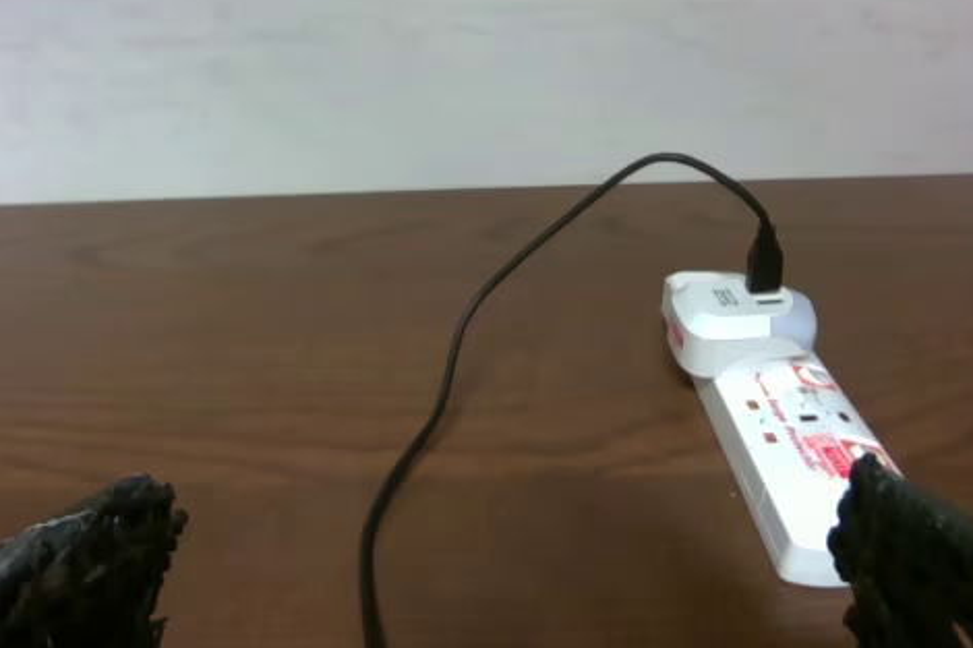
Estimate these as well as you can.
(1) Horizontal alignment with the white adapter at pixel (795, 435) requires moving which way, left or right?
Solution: right
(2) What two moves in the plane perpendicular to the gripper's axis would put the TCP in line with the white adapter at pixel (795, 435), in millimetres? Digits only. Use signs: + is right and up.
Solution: 138, -115
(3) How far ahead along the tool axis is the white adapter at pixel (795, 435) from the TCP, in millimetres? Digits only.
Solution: 177
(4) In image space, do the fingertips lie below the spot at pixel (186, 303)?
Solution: yes
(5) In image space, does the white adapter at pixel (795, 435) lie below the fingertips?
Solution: no
